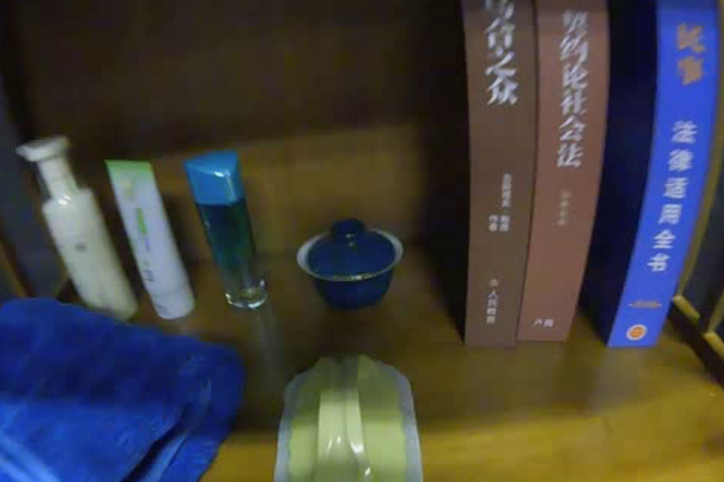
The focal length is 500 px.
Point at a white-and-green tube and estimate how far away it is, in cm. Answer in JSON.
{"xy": [151, 236], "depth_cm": 34.5}
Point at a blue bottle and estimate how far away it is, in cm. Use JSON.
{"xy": [228, 228], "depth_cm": 34.4}
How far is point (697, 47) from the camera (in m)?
0.171
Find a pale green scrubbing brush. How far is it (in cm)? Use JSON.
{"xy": [349, 449], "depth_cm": 20.4}
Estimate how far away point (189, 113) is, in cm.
37.7
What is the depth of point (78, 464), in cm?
19.5
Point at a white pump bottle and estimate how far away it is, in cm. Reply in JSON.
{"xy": [75, 228], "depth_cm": 33.3}
